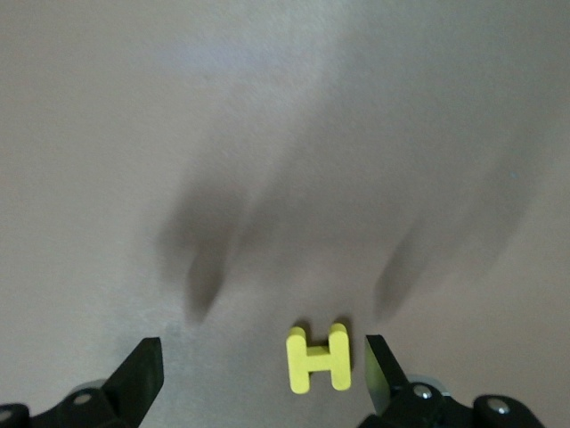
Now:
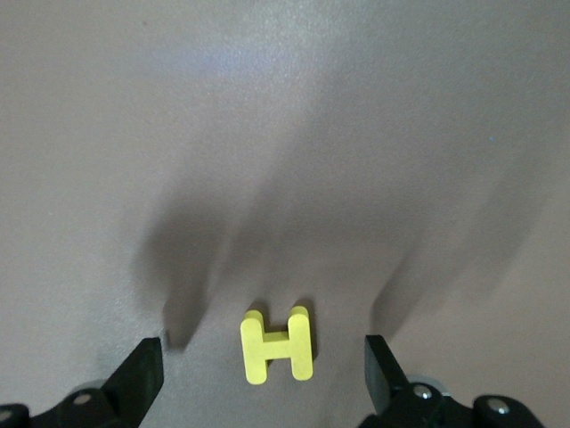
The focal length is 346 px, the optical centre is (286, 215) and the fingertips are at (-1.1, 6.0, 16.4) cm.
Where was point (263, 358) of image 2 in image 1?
[306, 370]
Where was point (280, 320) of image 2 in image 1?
[320, 335]
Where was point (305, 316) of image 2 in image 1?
[345, 333]
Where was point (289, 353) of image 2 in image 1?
[329, 366]
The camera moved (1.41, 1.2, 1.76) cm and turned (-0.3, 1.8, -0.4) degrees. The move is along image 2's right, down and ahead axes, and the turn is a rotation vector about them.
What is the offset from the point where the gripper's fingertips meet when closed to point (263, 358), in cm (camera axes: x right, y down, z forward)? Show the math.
Match in image 1: (306, 370)
Lens distortion: small
With the camera's turn undone = (306, 370) rotated by (0.3, -1.8, 0.4) degrees = (294, 368)
Shift in x = 294 - 263 = 31 px
Pixels from centre = 294 - 286 = 8 px
Depth = (focal length · move right - pixels from centre · move ahead) / shift = (346 · 1.41 - 8 · 1.76) / 31 = (487.86 - 14.08) / 31 = 473.78 / 31 = 15.3 cm
Right of the camera = (x - centre x) · depth / focal length = (263 - 286) · 15.3 / 346 = -1.0 cm
Down from the camera = (y - centre y) · depth / focal length = (358 - 215) · 15.3 / 346 = 6.3 cm
Offset = (right, down, depth) - fingertips = (-1.0, 6.3, 15.3) - (-1.1, 6.0, 16.4) = (0.1, 0.3, -1.1) cm
Between the fingers? yes
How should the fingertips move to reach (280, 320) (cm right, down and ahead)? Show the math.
Match in image 1: (320, 335)
Lens distortion: small
With the camera's turn undone = (320, 335) rotated by (0.3, -1.8, 0.4) degrees = (308, 333)
Shift in x = 308 - 280 = 28 px
Pixels from centre = 308 - 286 = 22 px
Depth = (focal length · move right - pixels from centre · move ahead) / shift = (346 · 1.41 - 22 · 1.76) / 28 = (487.86 - 38.72) / 28 = 449.14 / 28 = 16.0 cm
Right of the camera = (x - centre x) · depth / focal length = (280 - 286) · 16.0 / 346 = -0.3 cm
Down from the camera = (y - centre y) · depth / focal length = (320 - 215) · 16.0 / 346 = 4.9 cm
Offset = (right, down, depth) - fingertips = (-0.3, 4.9, 16.0) - (-1.1, 6.0, 16.4) = (0.8, -1.1, -0.4) cm
Between the fingers? maybe
